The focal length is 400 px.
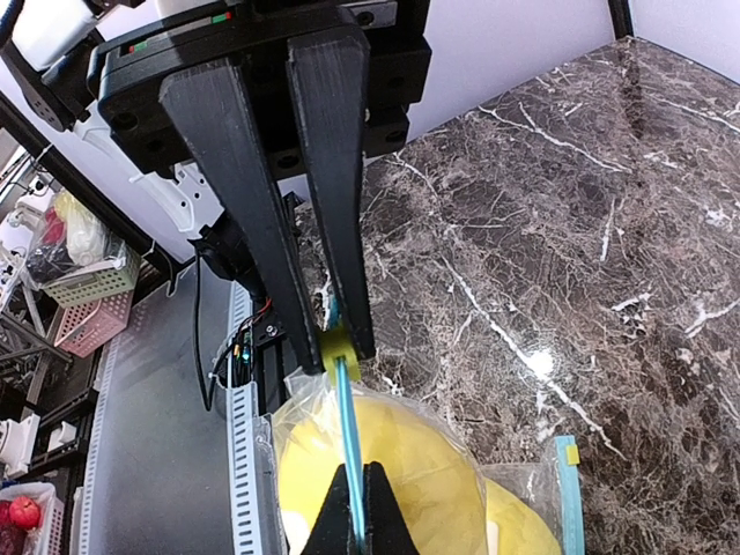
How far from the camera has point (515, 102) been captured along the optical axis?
54.4 centimetres

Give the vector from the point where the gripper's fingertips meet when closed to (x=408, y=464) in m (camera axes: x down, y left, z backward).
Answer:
(-0.001, -0.013, -0.006)

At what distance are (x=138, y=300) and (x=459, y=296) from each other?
0.694 meters

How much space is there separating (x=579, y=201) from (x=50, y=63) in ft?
1.789

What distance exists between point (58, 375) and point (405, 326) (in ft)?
11.648

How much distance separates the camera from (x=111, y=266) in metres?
0.601

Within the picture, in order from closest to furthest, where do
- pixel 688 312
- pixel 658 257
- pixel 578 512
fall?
1. pixel 578 512
2. pixel 688 312
3. pixel 658 257

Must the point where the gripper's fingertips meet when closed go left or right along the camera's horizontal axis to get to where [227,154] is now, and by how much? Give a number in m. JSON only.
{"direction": "left", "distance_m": 0.029}

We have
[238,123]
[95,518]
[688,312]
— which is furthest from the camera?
[95,518]

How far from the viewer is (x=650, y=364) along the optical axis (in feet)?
0.837

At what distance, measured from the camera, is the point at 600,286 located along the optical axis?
31.8 cm

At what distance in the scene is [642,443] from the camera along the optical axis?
226mm

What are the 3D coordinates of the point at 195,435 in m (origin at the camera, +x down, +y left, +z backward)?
(0.201, 0.209, -0.452)

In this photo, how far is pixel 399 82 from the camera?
0.390 feet

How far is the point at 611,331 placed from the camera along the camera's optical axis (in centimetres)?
29.0

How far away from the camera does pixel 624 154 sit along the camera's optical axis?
0.383 m

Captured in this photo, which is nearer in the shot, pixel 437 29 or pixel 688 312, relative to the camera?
pixel 688 312

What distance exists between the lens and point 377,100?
4.95 inches

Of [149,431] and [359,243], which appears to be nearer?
[359,243]

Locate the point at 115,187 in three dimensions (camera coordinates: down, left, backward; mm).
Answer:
(-162, 438, -606)

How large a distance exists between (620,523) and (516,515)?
0.089 meters

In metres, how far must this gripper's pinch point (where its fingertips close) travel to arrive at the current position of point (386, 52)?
0.120

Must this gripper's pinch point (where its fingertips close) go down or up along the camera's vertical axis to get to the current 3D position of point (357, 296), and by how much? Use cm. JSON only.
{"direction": "up", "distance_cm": 4.8}

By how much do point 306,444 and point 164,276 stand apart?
2.457ft

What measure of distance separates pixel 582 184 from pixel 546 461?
0.302 m

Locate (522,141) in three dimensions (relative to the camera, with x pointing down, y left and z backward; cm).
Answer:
(-18.4, -21.9, -48.3)

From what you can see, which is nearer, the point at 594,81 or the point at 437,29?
the point at 594,81
